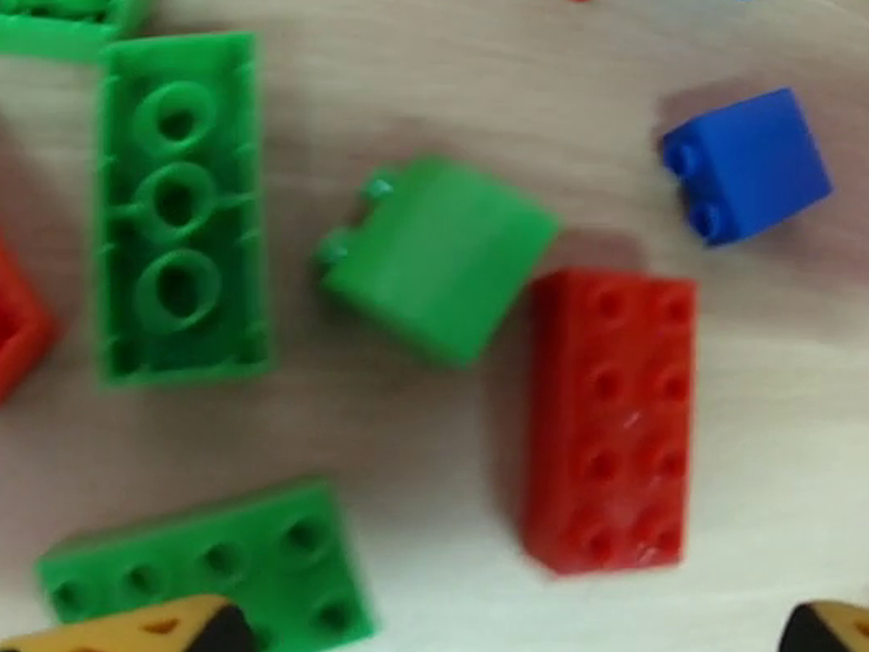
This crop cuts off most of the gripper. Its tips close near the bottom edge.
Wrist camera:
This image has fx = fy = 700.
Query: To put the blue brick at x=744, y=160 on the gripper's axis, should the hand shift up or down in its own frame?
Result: up
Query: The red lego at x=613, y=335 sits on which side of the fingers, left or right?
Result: right
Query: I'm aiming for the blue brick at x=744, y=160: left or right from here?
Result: right
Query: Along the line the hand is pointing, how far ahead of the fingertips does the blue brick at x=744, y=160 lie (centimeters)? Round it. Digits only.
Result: 10
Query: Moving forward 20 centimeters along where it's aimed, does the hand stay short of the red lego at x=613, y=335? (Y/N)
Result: N.
